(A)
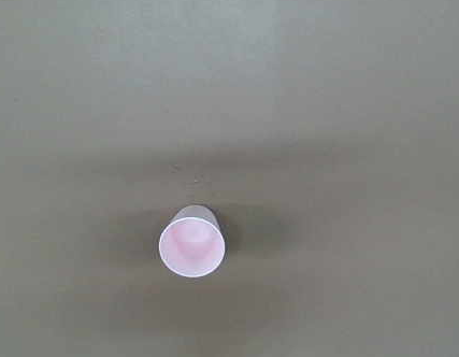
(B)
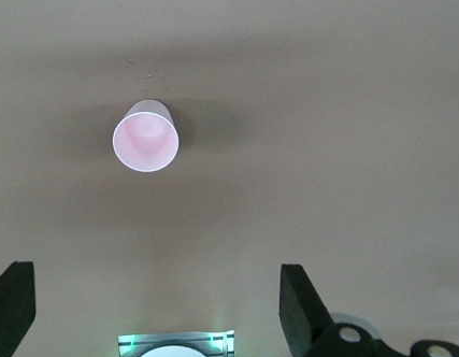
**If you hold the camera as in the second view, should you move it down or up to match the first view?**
up

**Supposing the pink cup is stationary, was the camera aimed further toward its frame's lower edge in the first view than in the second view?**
no

